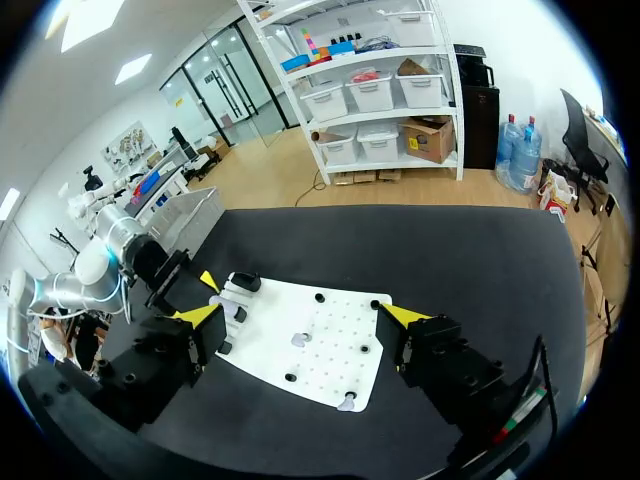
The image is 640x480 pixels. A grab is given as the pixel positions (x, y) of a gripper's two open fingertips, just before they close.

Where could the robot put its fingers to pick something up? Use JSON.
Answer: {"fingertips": [[334, 398], [366, 402]]}

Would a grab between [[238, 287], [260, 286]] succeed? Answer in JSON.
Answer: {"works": false, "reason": "too_narrow"}

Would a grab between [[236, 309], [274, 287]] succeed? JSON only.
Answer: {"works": false, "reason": "slips"}

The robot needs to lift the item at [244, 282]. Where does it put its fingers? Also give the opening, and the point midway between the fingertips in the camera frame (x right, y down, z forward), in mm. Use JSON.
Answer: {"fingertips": [[233, 294], [268, 272]], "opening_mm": 77, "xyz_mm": [-100, 88, 352]}

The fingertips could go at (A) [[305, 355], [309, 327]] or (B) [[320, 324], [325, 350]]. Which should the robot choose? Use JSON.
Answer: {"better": "A", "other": "misses"}

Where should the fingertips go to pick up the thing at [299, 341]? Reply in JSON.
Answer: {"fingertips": [[283, 339], [327, 339]]}

